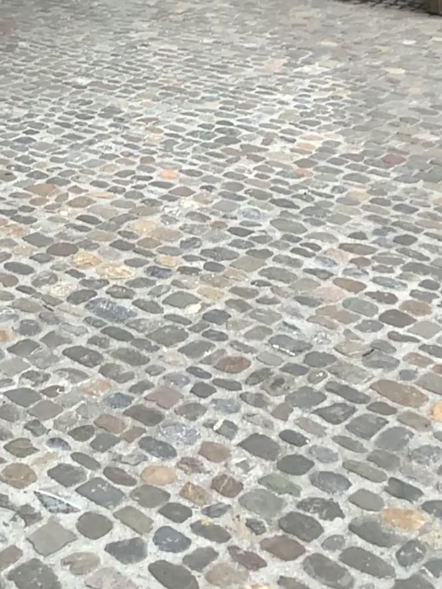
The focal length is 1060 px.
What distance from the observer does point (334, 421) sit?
9.24 feet

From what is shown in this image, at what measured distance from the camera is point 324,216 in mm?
4015

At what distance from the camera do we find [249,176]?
4.40m

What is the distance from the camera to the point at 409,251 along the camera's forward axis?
372 cm

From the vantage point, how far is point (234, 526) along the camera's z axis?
2.45 meters

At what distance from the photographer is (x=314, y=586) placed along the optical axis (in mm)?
2283

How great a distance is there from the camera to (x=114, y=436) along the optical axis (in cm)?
277

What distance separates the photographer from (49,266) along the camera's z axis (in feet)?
12.1

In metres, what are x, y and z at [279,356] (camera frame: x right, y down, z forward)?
(0.17, 0.17, 3.12)

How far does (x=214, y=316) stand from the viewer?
3341mm
